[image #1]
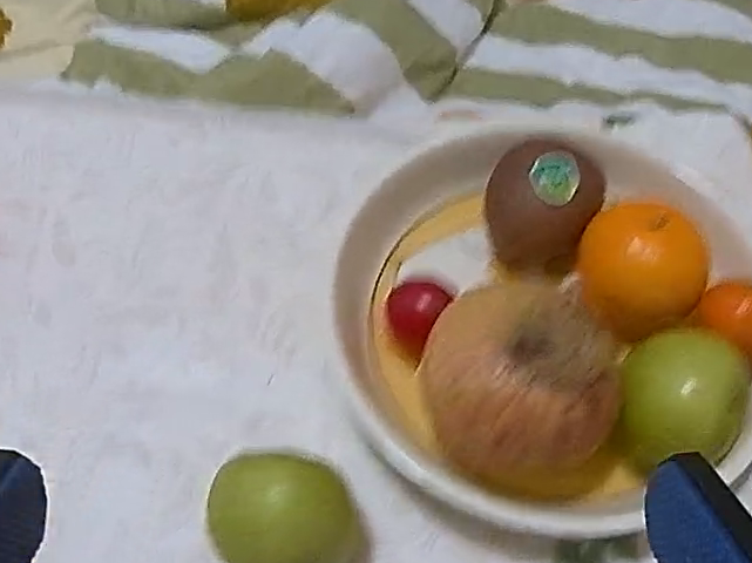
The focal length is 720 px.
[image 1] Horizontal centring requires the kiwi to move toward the left.
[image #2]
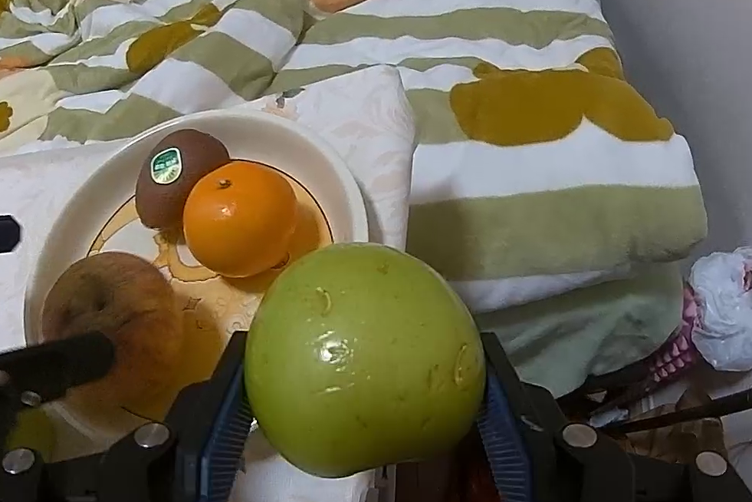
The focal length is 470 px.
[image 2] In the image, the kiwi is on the left.
